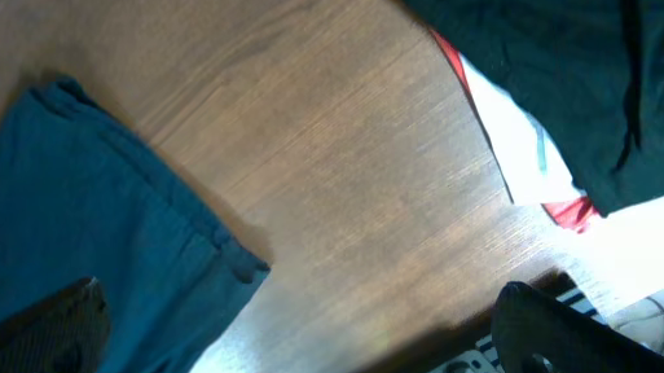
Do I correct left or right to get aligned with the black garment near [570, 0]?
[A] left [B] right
[B]
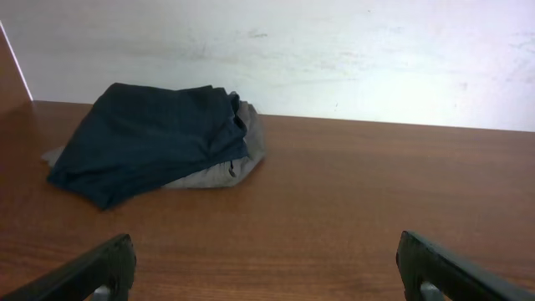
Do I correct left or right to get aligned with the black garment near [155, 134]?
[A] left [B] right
[A]
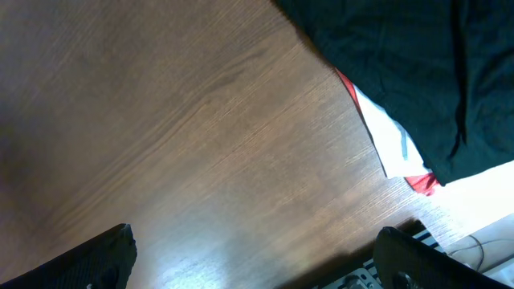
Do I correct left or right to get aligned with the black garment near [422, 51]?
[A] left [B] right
[B]
